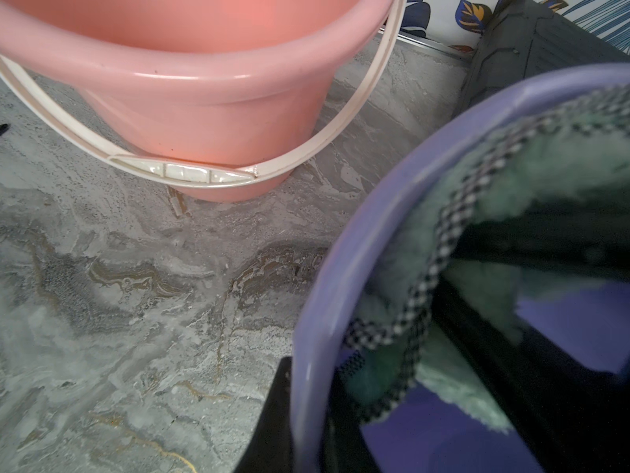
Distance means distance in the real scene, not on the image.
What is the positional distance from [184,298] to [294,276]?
0.10m

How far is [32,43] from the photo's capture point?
0.08 metres

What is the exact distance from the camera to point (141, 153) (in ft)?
0.53

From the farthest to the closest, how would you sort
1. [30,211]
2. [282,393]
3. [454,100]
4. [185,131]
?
[454,100], [30,211], [185,131], [282,393]

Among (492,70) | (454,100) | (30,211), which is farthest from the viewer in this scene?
(454,100)

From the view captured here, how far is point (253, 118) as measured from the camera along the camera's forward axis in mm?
128

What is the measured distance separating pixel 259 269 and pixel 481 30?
0.45 metres

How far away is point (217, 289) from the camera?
0.24 meters

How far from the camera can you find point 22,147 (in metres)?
0.23

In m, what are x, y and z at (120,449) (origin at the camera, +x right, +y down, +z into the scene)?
(-0.142, 0.145, 0.197)

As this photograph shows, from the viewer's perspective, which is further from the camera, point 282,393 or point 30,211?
point 30,211

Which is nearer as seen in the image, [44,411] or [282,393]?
[282,393]

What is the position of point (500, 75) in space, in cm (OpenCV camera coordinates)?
(19.7, -16.1, 27.8)

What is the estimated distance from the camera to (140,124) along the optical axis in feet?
0.43

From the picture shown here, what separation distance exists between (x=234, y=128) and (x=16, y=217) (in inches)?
9.35

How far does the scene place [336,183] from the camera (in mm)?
285

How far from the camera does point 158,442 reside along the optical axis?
0.20 metres

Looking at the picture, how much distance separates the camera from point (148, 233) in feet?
0.78

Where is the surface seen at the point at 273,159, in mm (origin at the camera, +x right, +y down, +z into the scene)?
(-27, -46, 165)

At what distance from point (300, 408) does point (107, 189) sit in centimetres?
26.9

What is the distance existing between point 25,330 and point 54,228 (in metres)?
0.08

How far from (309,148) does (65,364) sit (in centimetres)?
24.0

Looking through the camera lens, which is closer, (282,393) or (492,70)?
(282,393)
